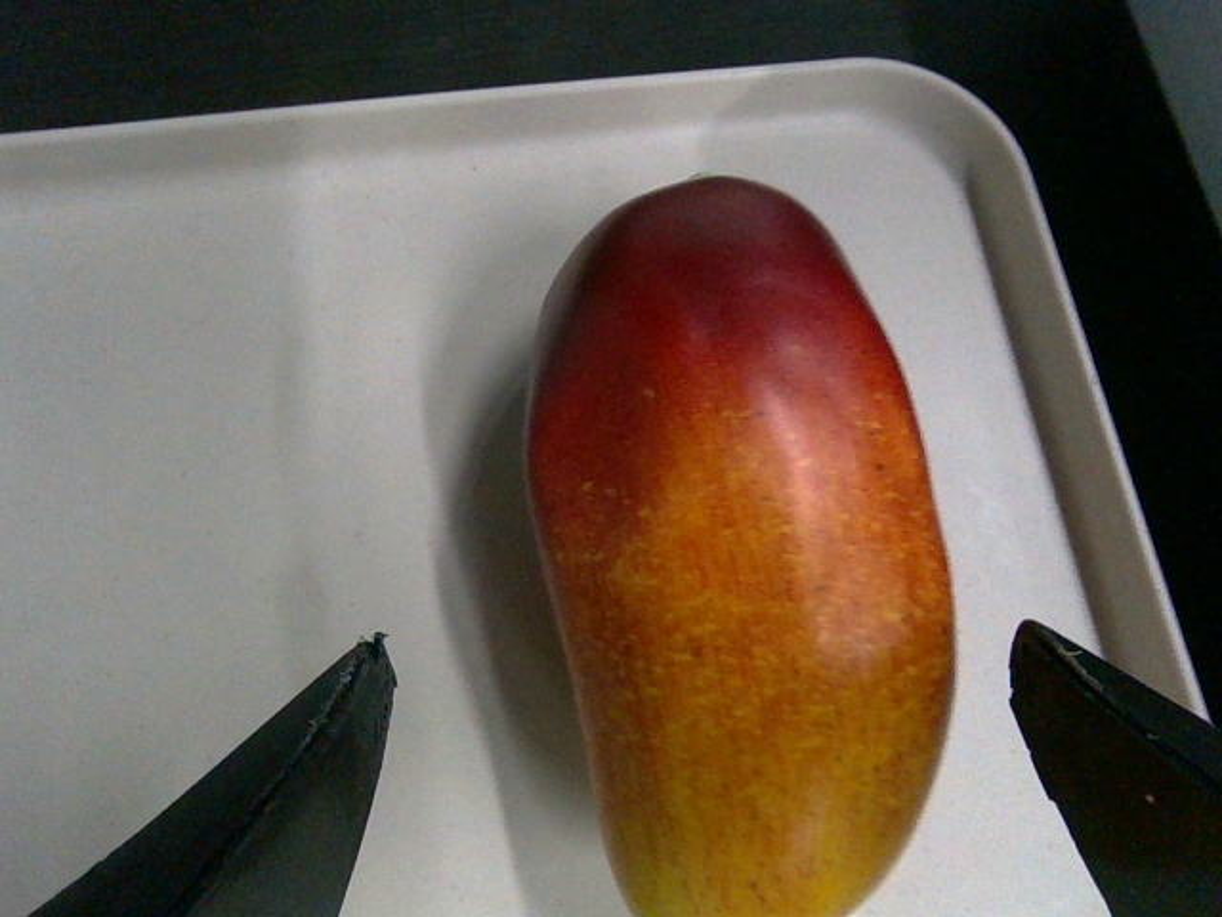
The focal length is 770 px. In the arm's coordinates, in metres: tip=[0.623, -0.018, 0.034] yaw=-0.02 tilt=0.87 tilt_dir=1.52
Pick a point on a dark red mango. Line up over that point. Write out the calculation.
Dark red mango: pixel (745, 554)
Spot straight below the gripper: (698, 650)
Gap right in the picture ~ 0.005 m
Gap up in the picture ~ 0.010 m
Picture right, in the arm's axes = (cos(yaw), sin(yaw)) = (cos(-0.02), sin(-0.02)) = (1.000, -0.020)
Picture up, in the arm's axes = (-sin(yaw), cos(yaw)) = (0.020, 1.000)
Move = gap right * picture right + gap up * picture up = 0.005 * (1.000, -0.020) + 0.010 * (0.020, 1.000) = (0.005, 0.010) m
New position = tip + move = (0.623, -0.018) + (0.005, 0.010) = (0.628, -0.008) m
Length of the move = sqrt(0.005**2 + 0.010**2) = 0.011 m
Already lined up (within 0.02 m)? 0.011 < 0.02, so yes
